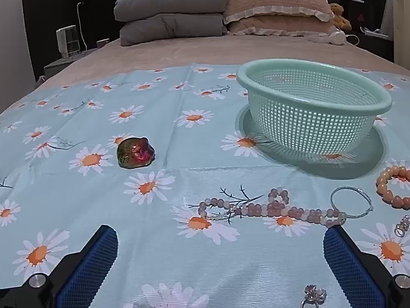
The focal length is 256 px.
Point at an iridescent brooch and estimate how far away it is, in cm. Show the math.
Location: (135, 153)
Endpoints: (116, 155), (154, 149)
Size in pixels = √((154 − 116)² + (155 − 149)²) = 38 px
Actual size ≈ 4.6 cm
Distance from the camera = focal length × actual size ÷ size in pixels = 256 × 4.6 ÷ 38 = 31.0 cm
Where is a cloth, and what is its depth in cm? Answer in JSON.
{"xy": [54, 200], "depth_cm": 23.2}
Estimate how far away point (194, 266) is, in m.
0.17
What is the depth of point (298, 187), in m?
0.25
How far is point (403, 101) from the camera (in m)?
0.44
